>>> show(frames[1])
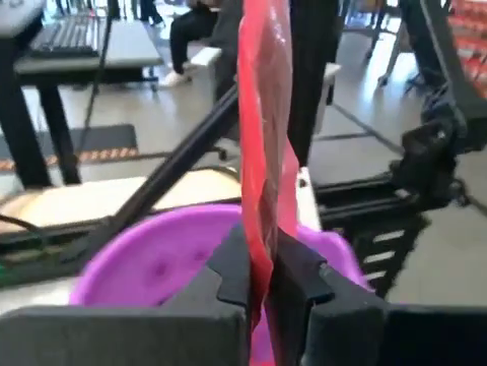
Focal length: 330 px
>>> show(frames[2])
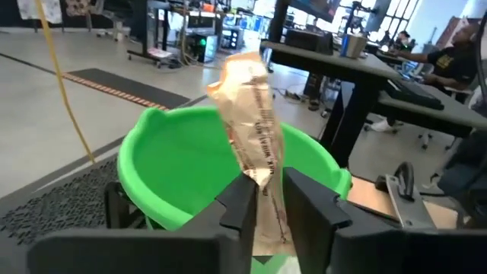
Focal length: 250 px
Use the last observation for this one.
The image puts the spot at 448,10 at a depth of 3.00 meters.
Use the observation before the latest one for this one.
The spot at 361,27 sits 3.83 meters from the camera.
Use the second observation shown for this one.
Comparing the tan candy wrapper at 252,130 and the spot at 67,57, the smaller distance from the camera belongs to the tan candy wrapper at 252,130.
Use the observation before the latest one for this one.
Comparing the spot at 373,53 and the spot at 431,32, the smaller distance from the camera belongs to the spot at 431,32.
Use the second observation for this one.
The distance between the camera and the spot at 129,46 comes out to 4.02 meters.
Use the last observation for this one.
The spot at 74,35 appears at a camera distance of 4.05 meters.
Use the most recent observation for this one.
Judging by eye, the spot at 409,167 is 0.41 meters from the camera.
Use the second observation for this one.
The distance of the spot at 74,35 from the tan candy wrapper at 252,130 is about 5.18 meters.
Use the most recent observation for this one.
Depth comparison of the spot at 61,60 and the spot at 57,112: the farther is the spot at 61,60.
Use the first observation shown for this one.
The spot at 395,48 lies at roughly 3.42 meters from the camera.
